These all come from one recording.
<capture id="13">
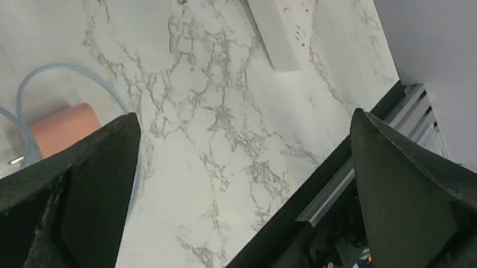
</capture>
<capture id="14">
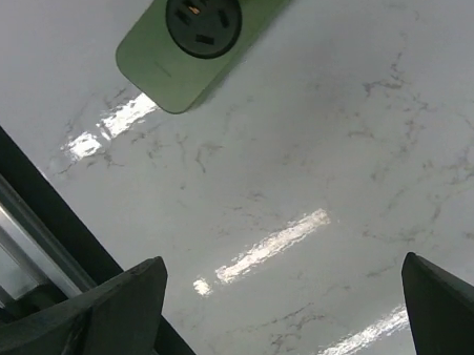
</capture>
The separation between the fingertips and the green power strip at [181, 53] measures 5.1in.
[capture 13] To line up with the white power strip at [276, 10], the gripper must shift right.
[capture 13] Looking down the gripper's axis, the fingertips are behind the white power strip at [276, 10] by 9.4in.
